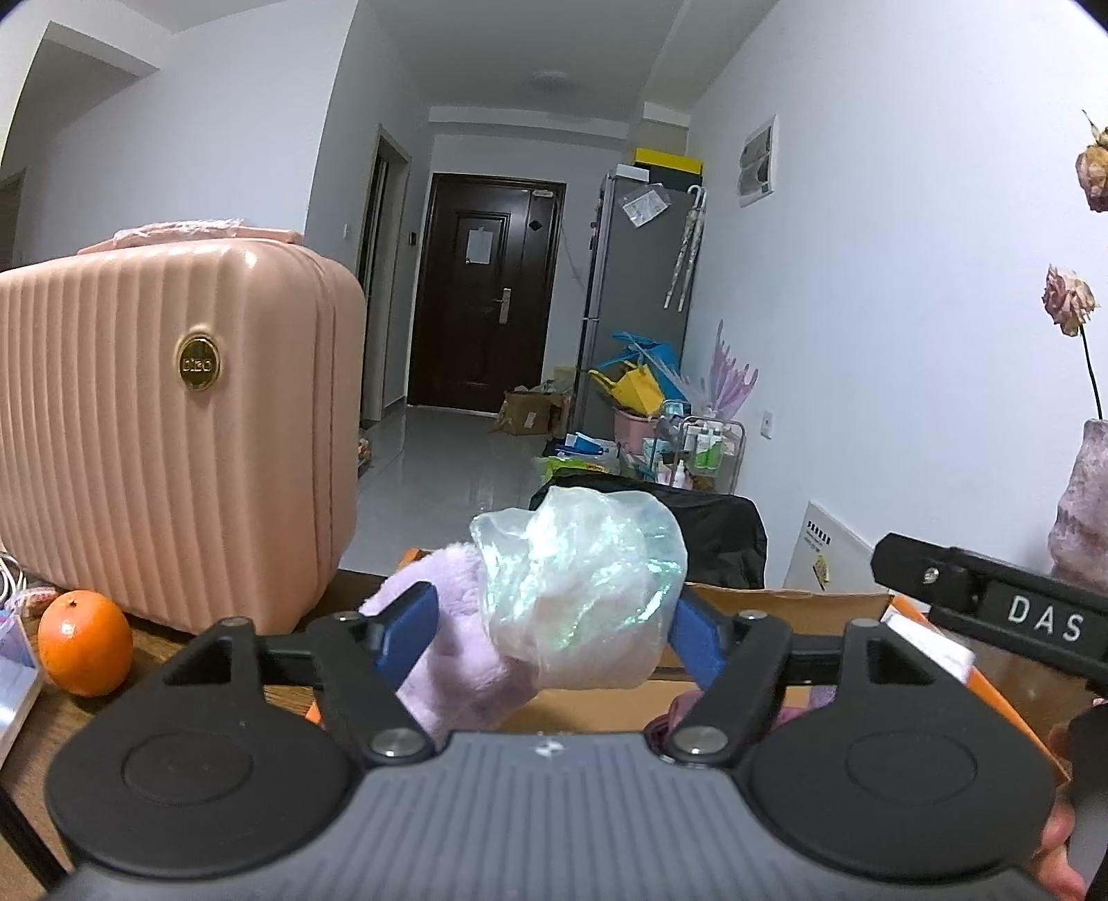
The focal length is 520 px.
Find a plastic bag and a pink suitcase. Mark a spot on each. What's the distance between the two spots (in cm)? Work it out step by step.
Plastic bag: at (586, 574), depth ≈ 13.0 cm
Pink suitcase: at (182, 386), depth ≈ 20.2 cm
Gap in the image plane ≈ 19.8 cm
Depth gap = 20.2 - 13.0 = 7.2 cm
Total distance = sqrt(gap in the image plane^2 + depth gap^2) = sqrt(19.8^2 + 7.2^2) = 21.1 cm
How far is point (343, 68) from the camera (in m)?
1.895
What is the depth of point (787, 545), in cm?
138.8
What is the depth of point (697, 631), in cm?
11.3
